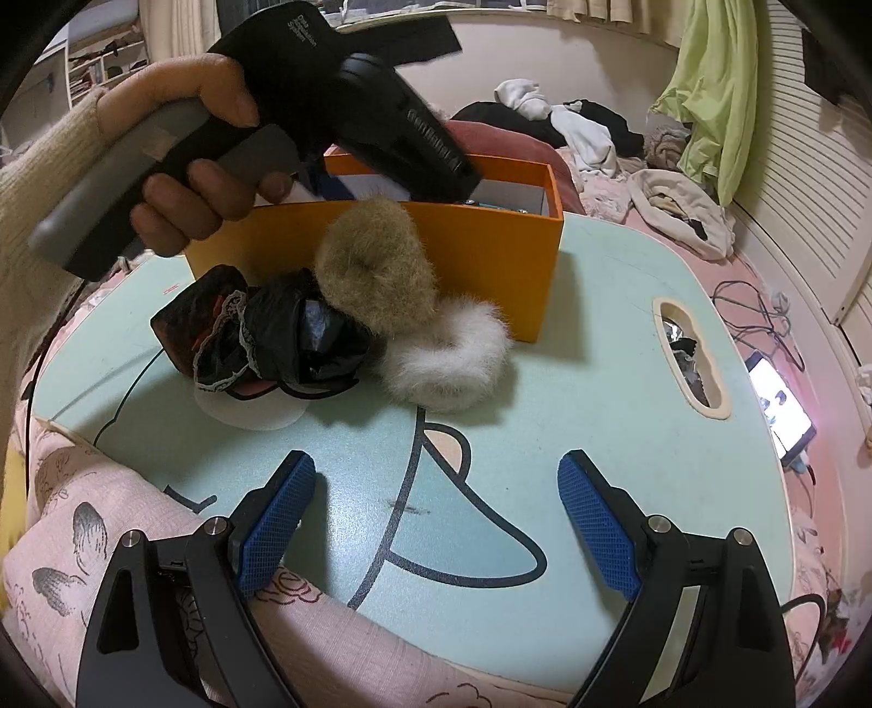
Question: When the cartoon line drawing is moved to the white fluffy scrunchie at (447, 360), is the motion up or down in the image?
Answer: up

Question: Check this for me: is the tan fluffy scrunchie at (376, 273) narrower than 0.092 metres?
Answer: Yes.

